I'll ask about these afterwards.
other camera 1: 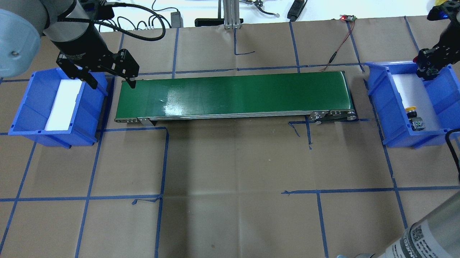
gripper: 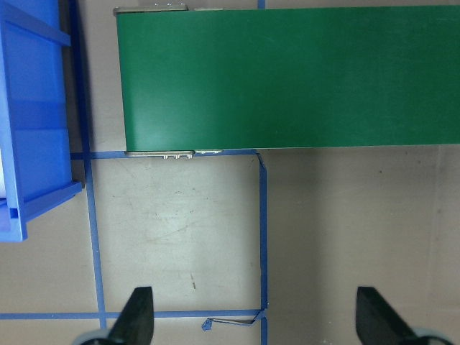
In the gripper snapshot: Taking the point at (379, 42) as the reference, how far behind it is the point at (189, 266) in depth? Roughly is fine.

5 in.

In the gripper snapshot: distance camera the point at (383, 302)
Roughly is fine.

5 in.

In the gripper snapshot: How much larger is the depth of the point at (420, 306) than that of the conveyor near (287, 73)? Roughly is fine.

5 in.

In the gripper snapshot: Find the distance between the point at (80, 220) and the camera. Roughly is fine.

19 in.

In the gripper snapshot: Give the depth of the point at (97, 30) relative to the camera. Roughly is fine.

17 in.

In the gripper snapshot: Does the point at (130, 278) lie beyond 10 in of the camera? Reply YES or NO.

YES.

